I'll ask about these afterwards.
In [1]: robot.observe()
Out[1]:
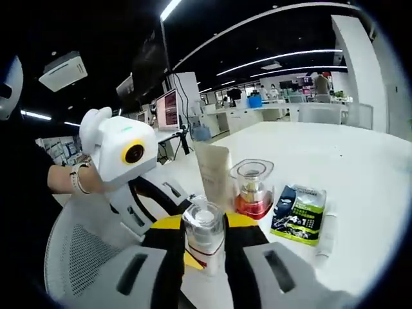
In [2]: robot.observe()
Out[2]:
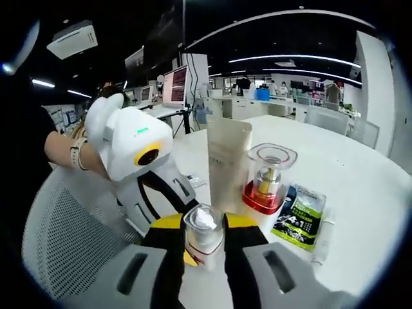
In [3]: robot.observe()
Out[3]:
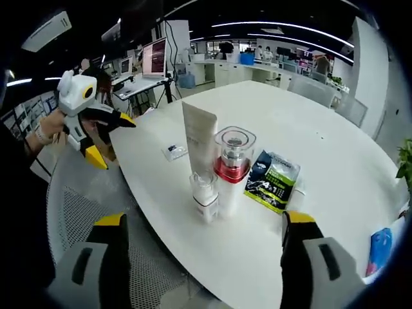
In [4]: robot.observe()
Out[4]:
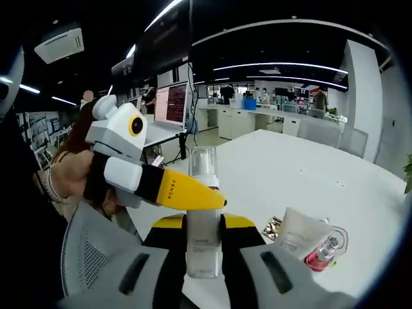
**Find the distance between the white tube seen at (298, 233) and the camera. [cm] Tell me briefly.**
9.6 centimetres from the camera.

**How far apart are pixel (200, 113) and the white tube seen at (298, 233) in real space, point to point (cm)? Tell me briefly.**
It's about 385.9 centimetres.

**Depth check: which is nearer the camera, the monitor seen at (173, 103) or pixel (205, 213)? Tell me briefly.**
Pixel (205, 213), it seems.

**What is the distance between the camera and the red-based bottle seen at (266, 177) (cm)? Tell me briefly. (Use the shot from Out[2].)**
I'd estimate 9.9 centimetres.

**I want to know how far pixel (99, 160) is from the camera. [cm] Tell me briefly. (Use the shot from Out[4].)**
Looks like 10.0 centimetres.

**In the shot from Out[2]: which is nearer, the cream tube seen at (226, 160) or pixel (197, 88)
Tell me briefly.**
The closer one is the cream tube seen at (226, 160).

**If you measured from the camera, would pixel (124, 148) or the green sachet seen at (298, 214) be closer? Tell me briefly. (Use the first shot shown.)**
Looks like pixel (124, 148).

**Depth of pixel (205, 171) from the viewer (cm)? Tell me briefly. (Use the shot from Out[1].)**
Close to 16.0 centimetres.

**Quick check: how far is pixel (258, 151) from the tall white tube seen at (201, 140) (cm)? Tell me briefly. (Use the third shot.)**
Approximately 25.0 centimetres.

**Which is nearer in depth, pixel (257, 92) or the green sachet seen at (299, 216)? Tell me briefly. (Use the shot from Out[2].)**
The green sachet seen at (299, 216) is closest.

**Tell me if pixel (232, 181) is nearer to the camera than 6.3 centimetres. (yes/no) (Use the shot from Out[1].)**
no

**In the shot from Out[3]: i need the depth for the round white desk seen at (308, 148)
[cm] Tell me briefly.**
Looks like 34.9 centimetres.

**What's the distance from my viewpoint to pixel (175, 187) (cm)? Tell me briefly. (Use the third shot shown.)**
28.9 centimetres or so.

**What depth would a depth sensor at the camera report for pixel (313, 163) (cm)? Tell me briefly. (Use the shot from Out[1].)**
I'd say 34.2 centimetres.

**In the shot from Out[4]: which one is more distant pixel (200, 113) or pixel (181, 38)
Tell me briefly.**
I'd go with pixel (200, 113).

